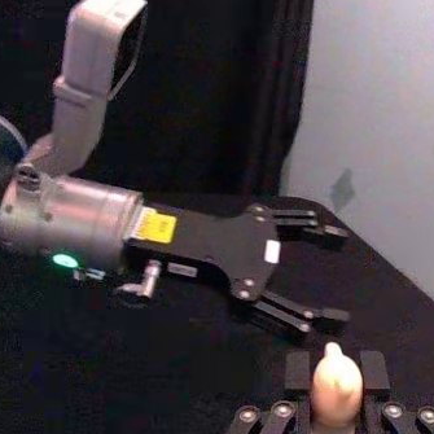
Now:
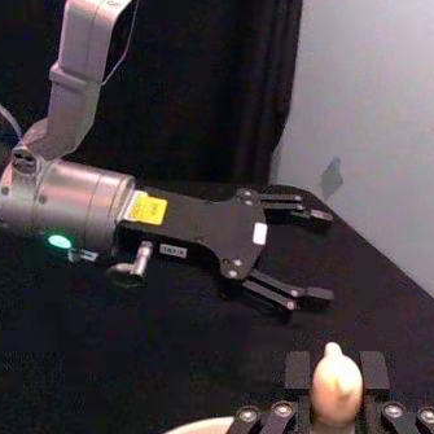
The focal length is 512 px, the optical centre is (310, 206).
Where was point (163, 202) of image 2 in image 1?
[172, 219]
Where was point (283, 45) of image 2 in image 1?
[293, 55]
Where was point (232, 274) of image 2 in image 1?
[243, 294]
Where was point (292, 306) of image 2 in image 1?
[306, 328]
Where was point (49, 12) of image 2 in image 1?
[59, 22]
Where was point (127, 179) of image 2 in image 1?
[135, 196]
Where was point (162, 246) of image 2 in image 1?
[171, 265]
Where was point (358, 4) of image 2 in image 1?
[369, 13]
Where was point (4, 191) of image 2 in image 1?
[7, 209]
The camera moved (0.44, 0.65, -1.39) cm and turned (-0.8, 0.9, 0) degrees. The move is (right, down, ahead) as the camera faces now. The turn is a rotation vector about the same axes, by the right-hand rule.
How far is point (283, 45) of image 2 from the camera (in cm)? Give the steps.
Same point in image 1: (293, 55)
Lens distortion: small
Corrected for the turn = (293, 55) rotated by (0.8, -0.9, 0) degrees = (285, 47)
Disparity in x = 285 - 283 = 2 px, too small to triangulate
Depth by eye: about 93.4 cm
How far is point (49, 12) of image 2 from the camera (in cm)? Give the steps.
Same point in image 1: (59, 22)
Lens distortion: small
Corrected for the turn = (59, 22) rotated by (0.8, -0.9, 0) degrees = (48, 12)
Disparity in x = 48 - 49 = -1 px, too small to triangulate
Depth by eye: about 77.3 cm
